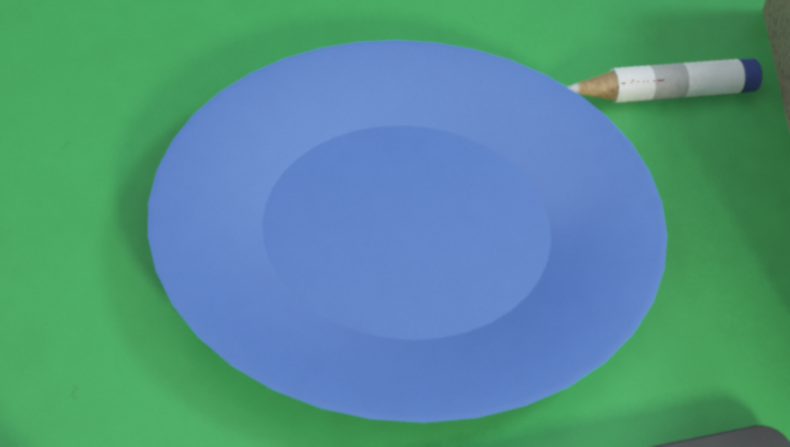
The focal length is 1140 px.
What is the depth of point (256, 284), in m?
0.455
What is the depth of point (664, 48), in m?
0.583
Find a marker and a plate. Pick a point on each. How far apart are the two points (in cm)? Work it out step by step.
Marker: pixel (674, 80), depth ~ 54.4 cm
Plate: pixel (407, 231), depth ~ 48.4 cm
Offset across the image ~ 14.7 cm
Depth offset = 54.4 - 48.4 = 6.0 cm
Straight-line distance = sqrt(offset across the image**2 + depth offset**2) = sqrt(14.7**2 + 6.0**2) = 15.9 cm
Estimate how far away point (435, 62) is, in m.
0.543
